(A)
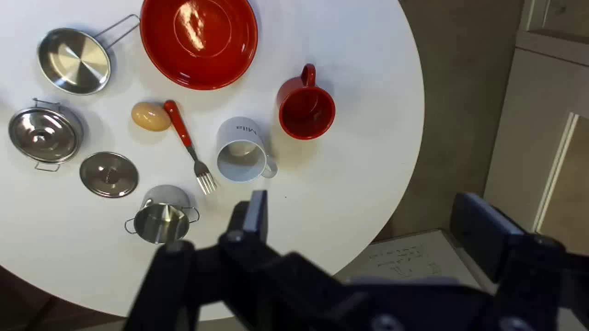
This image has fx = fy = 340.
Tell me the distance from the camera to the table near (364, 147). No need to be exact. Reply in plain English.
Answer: 27 inches.
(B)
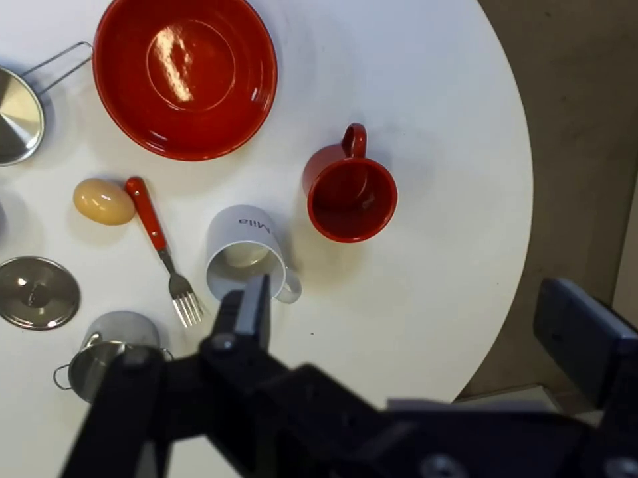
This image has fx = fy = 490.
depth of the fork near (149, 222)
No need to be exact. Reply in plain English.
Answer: Around 21 inches.
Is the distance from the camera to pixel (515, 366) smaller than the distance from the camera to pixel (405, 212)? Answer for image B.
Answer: No.
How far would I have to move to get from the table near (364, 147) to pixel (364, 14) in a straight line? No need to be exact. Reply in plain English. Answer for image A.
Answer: I get 10 inches.
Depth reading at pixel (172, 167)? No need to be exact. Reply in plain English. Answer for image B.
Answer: The depth is 20 inches.
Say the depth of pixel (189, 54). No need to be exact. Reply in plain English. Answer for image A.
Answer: It's 21 inches away.
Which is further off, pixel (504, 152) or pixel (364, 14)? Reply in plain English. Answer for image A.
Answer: Pixel (504, 152), I'd say.
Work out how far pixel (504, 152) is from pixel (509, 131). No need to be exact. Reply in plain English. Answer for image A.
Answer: Close to 4 inches.
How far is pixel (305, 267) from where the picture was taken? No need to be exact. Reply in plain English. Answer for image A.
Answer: Close to 4 inches.
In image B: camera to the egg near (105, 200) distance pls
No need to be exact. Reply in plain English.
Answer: I'd estimate 19 inches.
